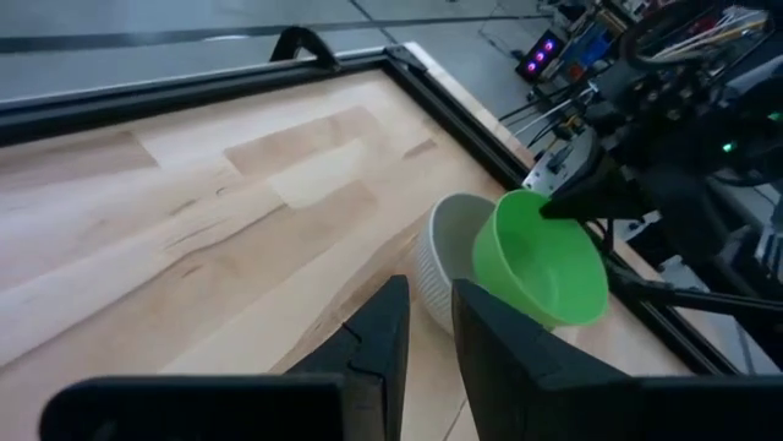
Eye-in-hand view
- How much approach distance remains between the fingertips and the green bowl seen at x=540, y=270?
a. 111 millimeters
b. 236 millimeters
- b.
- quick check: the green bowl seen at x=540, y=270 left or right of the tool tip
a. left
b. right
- b.
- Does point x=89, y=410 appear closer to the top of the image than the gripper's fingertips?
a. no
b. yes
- a.
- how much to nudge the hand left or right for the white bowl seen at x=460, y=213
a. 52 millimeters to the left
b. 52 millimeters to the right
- b.
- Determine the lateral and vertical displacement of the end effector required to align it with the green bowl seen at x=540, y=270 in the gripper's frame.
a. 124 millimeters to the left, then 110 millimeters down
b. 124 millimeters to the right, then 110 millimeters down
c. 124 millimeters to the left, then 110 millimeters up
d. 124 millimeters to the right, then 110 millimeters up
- b.
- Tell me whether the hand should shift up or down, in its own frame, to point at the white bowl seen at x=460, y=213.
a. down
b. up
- a.
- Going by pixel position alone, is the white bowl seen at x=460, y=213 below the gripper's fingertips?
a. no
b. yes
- a.
